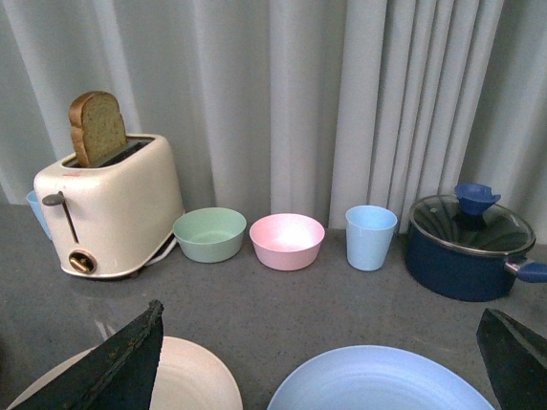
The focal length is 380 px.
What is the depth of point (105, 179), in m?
0.481
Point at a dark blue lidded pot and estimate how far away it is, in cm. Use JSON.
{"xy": [470, 244], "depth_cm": 48.6}
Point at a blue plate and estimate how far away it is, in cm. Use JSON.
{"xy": [390, 406], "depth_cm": 38.0}
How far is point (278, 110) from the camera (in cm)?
58.7
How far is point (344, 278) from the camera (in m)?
0.563
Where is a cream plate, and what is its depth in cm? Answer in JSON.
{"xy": [194, 406], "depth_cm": 36.9}
